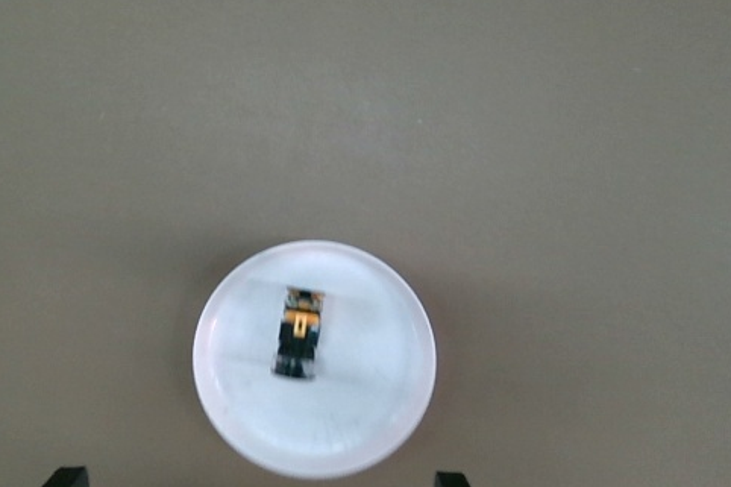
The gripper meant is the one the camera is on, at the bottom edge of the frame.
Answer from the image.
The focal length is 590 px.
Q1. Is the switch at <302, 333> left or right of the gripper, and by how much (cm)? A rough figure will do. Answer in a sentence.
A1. The left/right gap between the gripper fingers and the switch at <302, 333> measures 1 centimetre to the right.

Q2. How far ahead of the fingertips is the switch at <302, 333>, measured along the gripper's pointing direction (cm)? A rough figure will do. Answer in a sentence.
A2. Moving straight along its axis, the tool tip reaches the level of the switch at <302, 333> after 28 centimetres.

